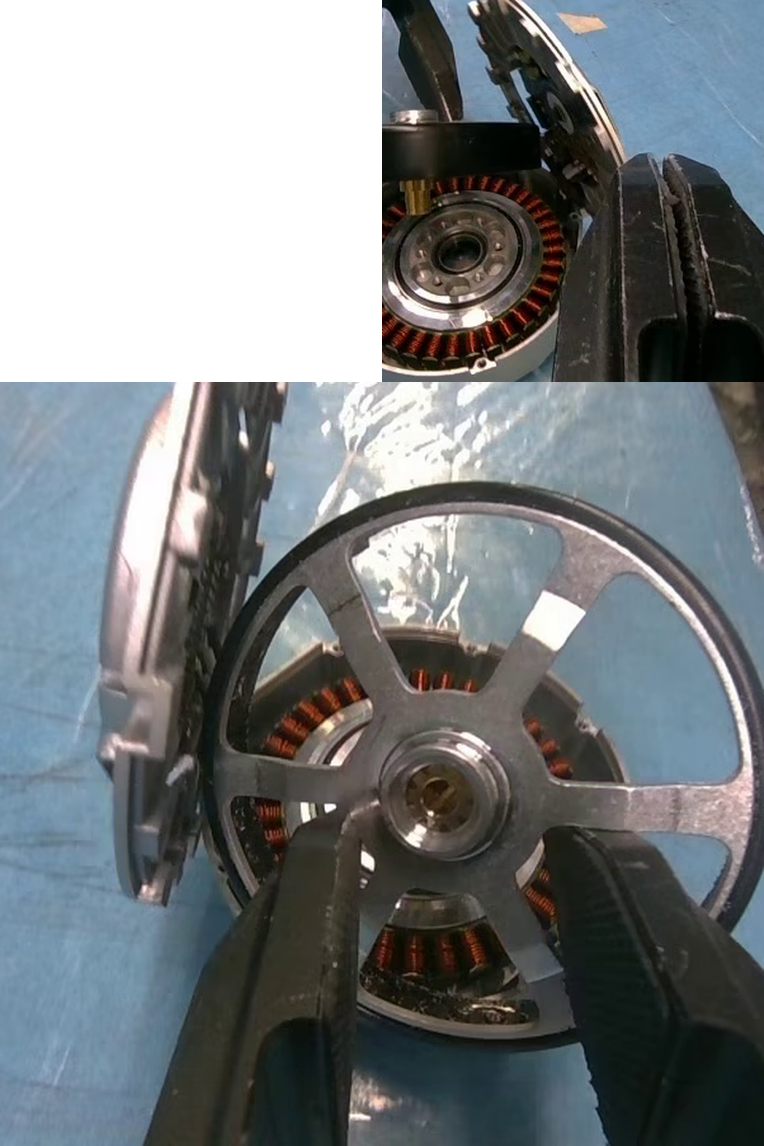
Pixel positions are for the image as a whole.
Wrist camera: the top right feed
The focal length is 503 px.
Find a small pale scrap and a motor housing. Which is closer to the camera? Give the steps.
Small pale scrap: pixel (581, 22), depth ≈ 35.3 cm
Motor housing: pixel (456, 264), depth ≈ 18.1 cm
Depths: 18.1 < 35.3
Answer: motor housing
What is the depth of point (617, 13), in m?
0.365
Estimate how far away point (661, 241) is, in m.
0.070
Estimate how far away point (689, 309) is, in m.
0.064
